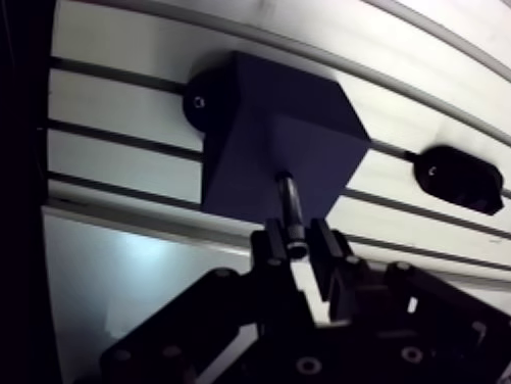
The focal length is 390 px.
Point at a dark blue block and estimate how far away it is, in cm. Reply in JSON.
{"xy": [277, 143], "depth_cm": 19.7}
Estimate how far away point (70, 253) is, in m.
0.341
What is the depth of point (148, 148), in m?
0.283
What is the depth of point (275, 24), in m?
0.219
